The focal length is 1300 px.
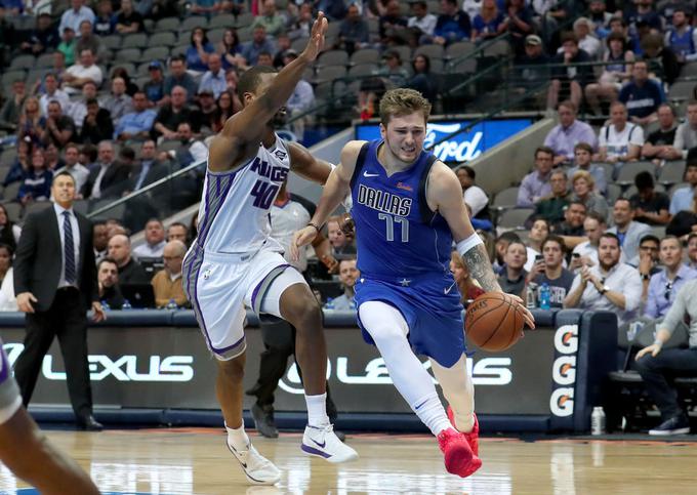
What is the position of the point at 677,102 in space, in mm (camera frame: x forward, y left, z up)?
(16078, -4072, 1791)

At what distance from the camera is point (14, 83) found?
2175 centimetres

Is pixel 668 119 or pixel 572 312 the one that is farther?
pixel 668 119

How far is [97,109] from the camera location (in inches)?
776

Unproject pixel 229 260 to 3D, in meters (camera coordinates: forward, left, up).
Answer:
(7.18, 0.66, -0.07)

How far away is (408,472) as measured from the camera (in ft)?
25.2

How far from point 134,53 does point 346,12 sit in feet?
13.2

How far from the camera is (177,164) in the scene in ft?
53.9

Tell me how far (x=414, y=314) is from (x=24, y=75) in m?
17.1

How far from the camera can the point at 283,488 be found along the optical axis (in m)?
6.93

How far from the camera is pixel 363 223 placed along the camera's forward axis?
7.15 meters

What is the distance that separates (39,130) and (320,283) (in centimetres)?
857

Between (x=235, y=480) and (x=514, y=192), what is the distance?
9079 mm

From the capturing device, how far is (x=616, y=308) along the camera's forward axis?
1146 cm

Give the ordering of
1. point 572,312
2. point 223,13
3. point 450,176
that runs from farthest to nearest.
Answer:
1. point 223,13
2. point 572,312
3. point 450,176

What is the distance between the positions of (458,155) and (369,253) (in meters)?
9.82

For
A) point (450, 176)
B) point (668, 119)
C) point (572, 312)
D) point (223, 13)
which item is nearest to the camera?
point (450, 176)

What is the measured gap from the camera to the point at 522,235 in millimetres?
14391

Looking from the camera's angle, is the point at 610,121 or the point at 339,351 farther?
the point at 610,121

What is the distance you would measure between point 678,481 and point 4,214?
35.9ft

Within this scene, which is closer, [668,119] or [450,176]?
[450,176]

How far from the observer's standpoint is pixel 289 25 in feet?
68.1

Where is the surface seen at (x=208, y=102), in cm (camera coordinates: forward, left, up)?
(1861, 201, 207)
